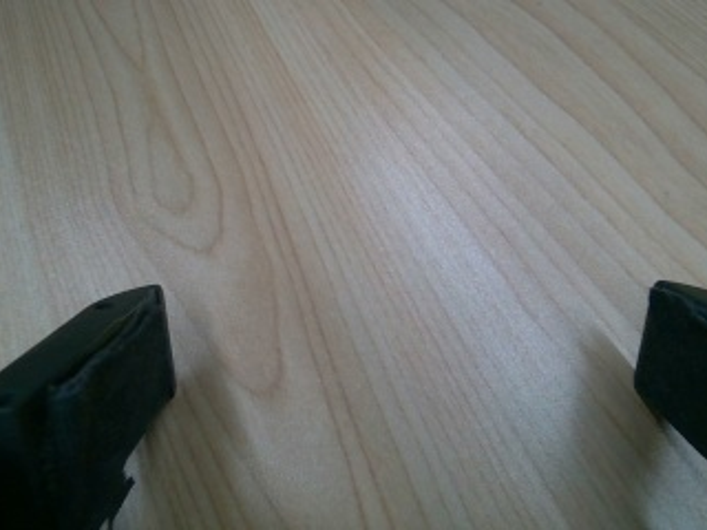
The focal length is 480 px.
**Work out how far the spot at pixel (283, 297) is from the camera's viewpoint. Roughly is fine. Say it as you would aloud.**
one hundred four millimetres

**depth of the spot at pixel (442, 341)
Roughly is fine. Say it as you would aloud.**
one hundred millimetres

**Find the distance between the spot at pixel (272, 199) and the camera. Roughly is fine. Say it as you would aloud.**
one hundred sixteen millimetres

